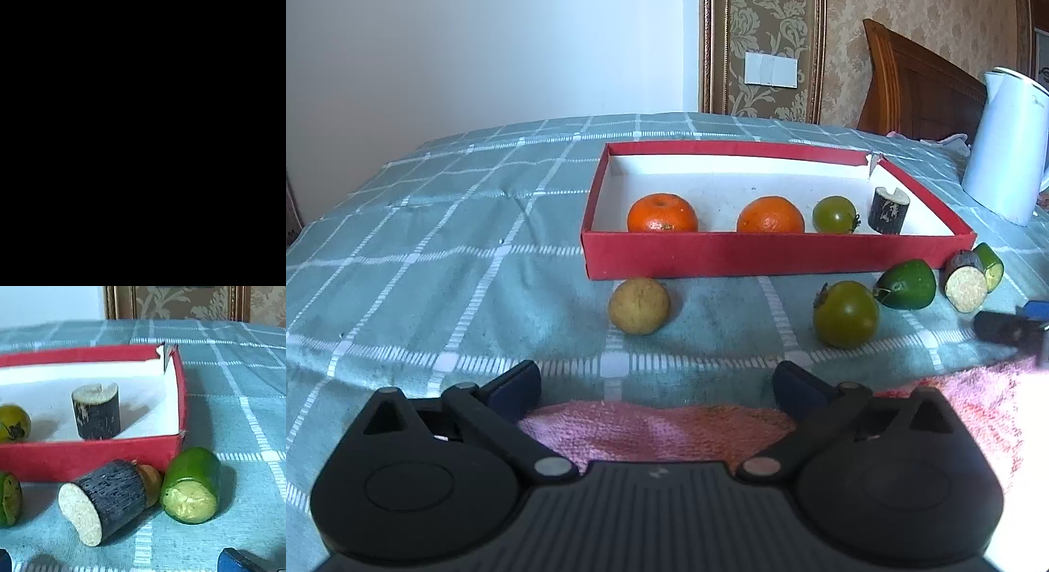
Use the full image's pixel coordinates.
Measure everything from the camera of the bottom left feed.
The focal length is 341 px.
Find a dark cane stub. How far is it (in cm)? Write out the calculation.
Position in the image: (96, 411)
Edge pixels: (74, 413), (119, 410)
Apparent size = √((119 − 74)² + (413 − 410)²) = 45 px
Actual size ≈ 3.3 cm
Depth = focal length × actual size ÷ apparent size = 341 × 3.3 ÷ 45 = 25.0 cm
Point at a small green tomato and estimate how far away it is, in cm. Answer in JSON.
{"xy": [8, 422], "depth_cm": 23.8}
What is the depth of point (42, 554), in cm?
17.1
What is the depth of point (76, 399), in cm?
24.2
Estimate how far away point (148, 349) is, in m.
0.339
